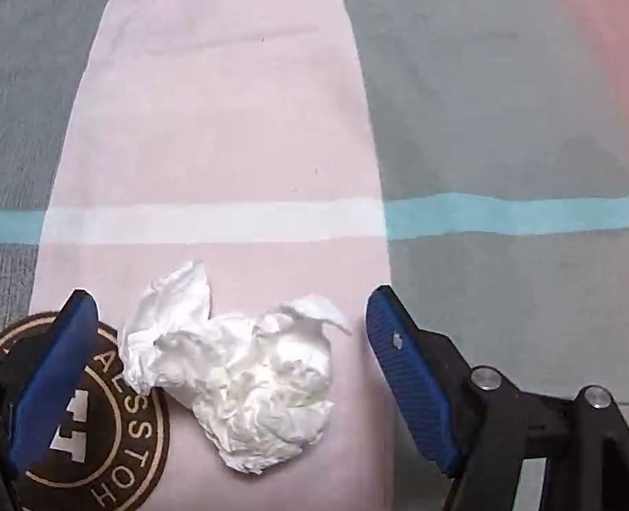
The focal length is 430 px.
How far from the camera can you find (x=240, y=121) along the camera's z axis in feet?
0.54

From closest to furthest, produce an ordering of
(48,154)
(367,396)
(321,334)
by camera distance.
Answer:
(321,334) < (367,396) < (48,154)

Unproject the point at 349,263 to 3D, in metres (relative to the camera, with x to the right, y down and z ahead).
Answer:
(0.012, 0.003, 0.149)

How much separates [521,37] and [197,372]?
226 millimetres

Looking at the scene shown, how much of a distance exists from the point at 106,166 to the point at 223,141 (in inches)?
1.95

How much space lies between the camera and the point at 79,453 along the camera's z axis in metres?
0.12

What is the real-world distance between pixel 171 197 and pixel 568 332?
16.4cm

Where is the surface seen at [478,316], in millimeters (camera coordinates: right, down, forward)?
(59, 23, 145)

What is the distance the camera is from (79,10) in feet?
0.61

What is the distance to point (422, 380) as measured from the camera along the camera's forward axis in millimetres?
91

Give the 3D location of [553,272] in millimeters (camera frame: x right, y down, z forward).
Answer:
(97, 11, 152)

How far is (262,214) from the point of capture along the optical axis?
15.3 centimetres

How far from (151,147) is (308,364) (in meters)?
0.11

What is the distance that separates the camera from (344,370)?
5.40 inches

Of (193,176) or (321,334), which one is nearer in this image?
(321,334)

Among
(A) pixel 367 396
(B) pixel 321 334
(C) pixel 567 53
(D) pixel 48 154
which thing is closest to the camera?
(B) pixel 321 334

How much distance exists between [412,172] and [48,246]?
146mm

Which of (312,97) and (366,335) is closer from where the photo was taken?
(366,335)

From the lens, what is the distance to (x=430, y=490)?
0.412ft

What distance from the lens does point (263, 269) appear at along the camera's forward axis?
0.15 meters

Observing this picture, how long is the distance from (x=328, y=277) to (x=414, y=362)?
5.7cm

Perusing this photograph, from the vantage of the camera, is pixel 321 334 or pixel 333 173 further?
pixel 333 173

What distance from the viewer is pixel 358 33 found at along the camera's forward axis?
186 millimetres
